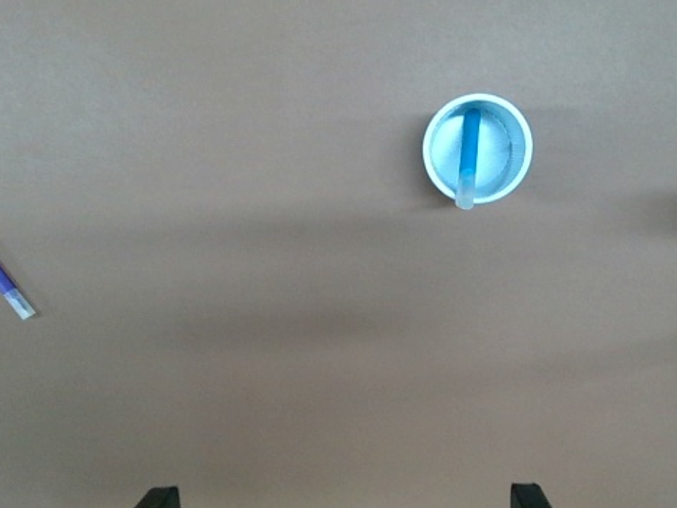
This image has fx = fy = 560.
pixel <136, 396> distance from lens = 67.6 centimeters
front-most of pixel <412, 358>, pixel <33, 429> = Pixel <412, 358>
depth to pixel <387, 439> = 63.7 centimeters
